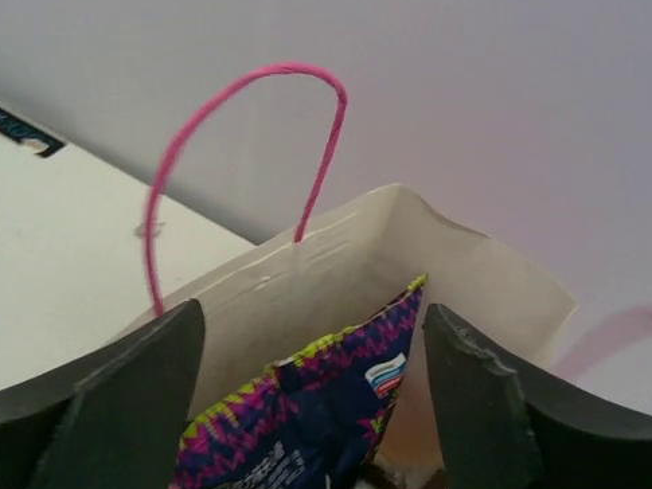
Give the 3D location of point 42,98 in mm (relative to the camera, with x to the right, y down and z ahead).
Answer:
(-319, -164, 598)

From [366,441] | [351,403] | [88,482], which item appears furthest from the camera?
[366,441]

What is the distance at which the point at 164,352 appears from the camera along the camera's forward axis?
115 millimetres

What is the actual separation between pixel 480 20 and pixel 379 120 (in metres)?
0.11

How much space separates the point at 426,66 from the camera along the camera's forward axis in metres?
0.37

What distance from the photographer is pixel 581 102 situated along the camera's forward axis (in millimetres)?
336

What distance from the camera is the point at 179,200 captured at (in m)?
0.61

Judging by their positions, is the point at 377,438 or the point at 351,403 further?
the point at 377,438

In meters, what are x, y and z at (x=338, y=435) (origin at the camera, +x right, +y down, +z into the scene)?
(0.007, 0.104, 0.283)

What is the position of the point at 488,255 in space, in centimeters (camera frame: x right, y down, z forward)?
(8.4, 0.6, 26.9)

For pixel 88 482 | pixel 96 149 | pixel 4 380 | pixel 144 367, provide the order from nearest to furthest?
pixel 88 482 < pixel 144 367 < pixel 4 380 < pixel 96 149

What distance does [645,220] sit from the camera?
0.36 m

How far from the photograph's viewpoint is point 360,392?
286mm

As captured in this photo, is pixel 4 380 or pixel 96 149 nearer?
pixel 4 380

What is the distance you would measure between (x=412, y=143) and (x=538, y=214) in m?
0.11

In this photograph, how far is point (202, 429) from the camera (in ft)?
0.73

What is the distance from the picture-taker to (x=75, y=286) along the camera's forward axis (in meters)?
0.50

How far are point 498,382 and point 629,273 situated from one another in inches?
14.44

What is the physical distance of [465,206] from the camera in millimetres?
429

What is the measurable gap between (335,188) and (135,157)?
0.25m

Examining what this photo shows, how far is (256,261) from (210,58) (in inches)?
11.10

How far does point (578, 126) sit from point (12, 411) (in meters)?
0.36

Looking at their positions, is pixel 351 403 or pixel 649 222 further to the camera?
pixel 649 222
